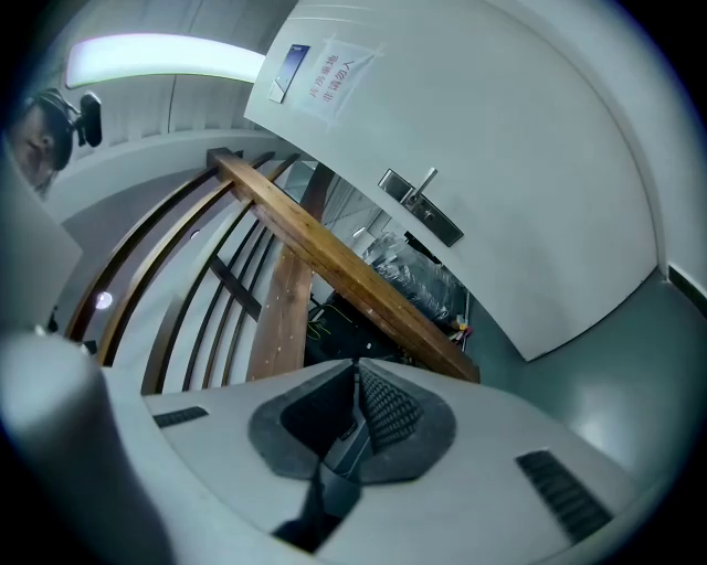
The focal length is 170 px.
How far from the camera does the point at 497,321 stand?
1.976 ft

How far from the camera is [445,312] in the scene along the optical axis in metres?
1.283

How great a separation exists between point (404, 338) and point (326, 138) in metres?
0.982

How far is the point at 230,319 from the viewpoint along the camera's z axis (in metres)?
1.687

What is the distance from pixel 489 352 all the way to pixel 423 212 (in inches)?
41.81

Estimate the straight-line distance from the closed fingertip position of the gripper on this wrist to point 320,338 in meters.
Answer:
1.166

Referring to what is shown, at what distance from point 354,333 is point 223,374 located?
146.3 cm

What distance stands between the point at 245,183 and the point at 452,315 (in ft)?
5.768

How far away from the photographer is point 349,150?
52.8 centimetres

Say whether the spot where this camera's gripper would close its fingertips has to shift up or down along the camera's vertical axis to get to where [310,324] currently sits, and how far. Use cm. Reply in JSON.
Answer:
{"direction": "down", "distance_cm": 27.5}

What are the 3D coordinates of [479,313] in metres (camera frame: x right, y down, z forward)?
(1.074, 0.283, 1.223)

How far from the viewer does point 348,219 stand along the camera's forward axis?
4.143m

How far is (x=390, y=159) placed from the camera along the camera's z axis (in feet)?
1.614

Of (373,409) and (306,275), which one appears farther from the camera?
(306,275)

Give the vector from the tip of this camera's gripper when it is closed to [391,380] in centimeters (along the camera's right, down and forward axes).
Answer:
(2.5, -0.4, -3.2)

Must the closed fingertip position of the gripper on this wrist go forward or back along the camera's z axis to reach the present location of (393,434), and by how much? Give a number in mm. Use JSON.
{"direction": "back", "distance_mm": 44}

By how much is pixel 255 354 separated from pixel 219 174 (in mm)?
1172

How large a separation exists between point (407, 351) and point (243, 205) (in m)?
1.196

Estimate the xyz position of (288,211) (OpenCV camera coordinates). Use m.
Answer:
(-0.347, -0.368, 0.811)

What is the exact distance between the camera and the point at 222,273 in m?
1.822

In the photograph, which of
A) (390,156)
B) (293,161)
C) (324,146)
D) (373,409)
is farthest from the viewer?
(293,161)

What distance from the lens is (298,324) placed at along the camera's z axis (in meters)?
0.673

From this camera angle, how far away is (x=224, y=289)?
1.829 m

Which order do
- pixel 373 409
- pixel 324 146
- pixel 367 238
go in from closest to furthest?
pixel 373 409 → pixel 324 146 → pixel 367 238

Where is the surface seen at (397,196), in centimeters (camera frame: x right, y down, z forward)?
(15.1, -29.9, 54.8)

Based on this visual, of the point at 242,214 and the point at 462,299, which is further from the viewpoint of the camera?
the point at 462,299
